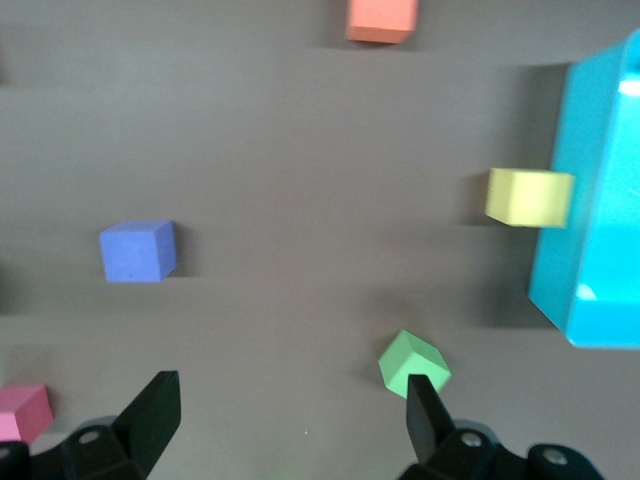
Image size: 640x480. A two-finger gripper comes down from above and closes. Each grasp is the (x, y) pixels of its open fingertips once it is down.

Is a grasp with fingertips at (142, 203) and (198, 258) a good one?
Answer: No

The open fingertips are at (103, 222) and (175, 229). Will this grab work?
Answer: Yes

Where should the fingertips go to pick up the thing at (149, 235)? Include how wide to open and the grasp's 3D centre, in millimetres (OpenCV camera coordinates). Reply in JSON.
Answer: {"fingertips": [[131, 214], [153, 283]], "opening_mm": 88, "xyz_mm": [-216, 10, 463]}

